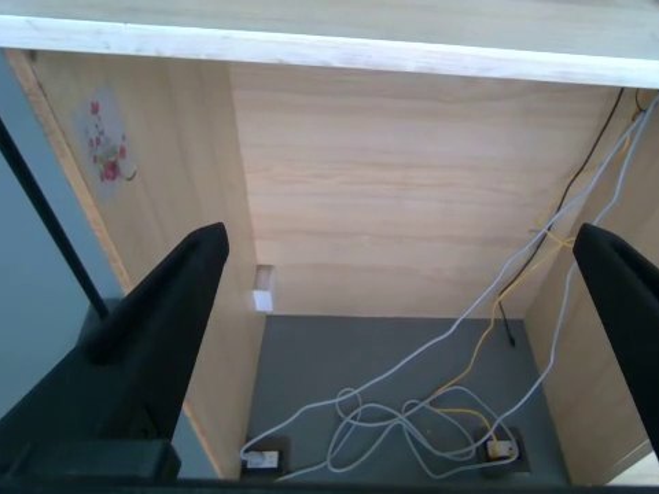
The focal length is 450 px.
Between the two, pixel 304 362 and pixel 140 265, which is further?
pixel 304 362

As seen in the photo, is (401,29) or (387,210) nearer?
(401,29)

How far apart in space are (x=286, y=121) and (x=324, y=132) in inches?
2.81

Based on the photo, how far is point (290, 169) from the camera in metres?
0.93

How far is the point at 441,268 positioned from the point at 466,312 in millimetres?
197

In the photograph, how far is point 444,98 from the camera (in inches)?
32.26

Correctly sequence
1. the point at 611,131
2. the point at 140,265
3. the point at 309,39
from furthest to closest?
1. the point at 611,131
2. the point at 140,265
3. the point at 309,39

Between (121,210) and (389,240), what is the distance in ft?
2.28

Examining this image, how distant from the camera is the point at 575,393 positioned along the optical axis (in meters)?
0.99

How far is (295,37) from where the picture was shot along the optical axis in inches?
10.97

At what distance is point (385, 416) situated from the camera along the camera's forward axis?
1.09 m

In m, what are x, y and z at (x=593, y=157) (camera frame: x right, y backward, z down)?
(0.516, -0.875, -0.174)

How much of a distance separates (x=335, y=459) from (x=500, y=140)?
2.489 feet

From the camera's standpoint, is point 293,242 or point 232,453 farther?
point 293,242

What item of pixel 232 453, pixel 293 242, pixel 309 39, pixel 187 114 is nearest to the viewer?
pixel 309 39

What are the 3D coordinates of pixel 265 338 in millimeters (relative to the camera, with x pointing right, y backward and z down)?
(-157, -1225, 238)

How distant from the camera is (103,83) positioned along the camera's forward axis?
411 mm

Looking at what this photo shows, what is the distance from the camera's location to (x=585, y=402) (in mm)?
951

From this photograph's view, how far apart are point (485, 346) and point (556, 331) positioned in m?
0.19

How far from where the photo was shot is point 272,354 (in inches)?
46.97

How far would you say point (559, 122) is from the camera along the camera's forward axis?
0.84 metres

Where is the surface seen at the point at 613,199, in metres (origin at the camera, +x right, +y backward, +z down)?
(0.554, -0.870, -0.091)

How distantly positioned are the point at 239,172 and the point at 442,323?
0.68 m
